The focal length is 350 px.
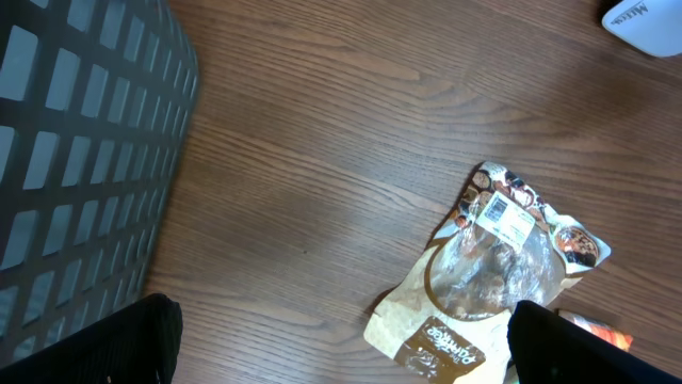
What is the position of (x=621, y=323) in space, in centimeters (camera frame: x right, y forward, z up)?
(31.8, 39.0, -14.9)

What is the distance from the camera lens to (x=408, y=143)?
36.9cm

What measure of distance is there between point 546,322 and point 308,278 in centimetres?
31.0

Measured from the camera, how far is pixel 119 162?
230 mm

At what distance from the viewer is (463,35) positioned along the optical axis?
0.366m

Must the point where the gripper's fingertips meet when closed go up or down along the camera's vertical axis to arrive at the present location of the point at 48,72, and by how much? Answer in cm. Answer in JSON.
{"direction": "up", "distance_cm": 8.5}

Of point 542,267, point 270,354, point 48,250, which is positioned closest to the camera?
point 48,250

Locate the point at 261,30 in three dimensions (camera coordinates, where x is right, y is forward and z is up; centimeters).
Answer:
(-8.4, 35.6, 16.8)

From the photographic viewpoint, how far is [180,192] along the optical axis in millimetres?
362

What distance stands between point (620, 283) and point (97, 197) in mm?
508

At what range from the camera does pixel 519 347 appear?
0.091m

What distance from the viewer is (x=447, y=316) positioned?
1.129ft

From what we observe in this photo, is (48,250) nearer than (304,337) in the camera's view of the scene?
Yes

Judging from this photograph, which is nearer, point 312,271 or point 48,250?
point 48,250

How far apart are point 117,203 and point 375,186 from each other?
232 millimetres

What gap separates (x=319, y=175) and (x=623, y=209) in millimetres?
342

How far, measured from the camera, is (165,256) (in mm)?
365

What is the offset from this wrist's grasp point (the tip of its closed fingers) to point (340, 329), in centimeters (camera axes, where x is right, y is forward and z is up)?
(-0.2, 28.1, -11.4)

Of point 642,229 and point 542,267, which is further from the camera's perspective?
point 642,229

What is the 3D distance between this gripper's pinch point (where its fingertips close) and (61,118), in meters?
0.162

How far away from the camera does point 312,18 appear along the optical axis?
14.09 inches

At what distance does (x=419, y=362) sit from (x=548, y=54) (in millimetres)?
354

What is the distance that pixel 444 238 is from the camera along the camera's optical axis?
1.192 feet

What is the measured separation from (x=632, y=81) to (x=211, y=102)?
45.6cm

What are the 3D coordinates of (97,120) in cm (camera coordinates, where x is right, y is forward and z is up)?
(-13.6, 19.0, 4.1)

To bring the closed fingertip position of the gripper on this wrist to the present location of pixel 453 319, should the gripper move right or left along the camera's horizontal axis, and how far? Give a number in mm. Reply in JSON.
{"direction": "right", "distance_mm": 111}

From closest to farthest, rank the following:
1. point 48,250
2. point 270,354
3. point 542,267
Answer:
point 48,250 < point 542,267 < point 270,354
